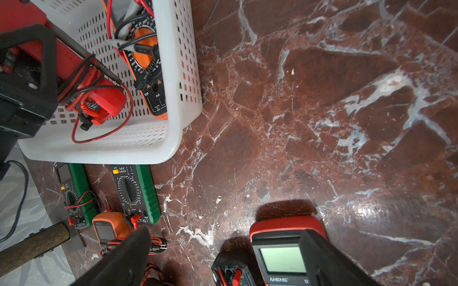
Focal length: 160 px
Question: To make 'the ANENG meter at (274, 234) is ___ the camera than the orange-and-black multimeter at (112, 227)' true, which would you put in the blank, closer to or farther from?
Answer: Closer to

Question: If a robot told to pick up whichever of the ANENG meter or the orange-and-black multimeter at (112, 227) is on the right grabbed the wrong one, which did it grab?
Answer: The orange-and-black multimeter

Question: If image x increased to the left instead, would the x of the orange-and-black multimeter at (112, 227) minus the x of the ANENG meter be positive or negative?
Answer: Positive

Question: In the OpenGL convention, where the camera looks down the negative z axis, which object has a z value nearer to zero, the ANENG meter or the green-cased multimeter at (132, 177)?
Answer: The ANENG meter

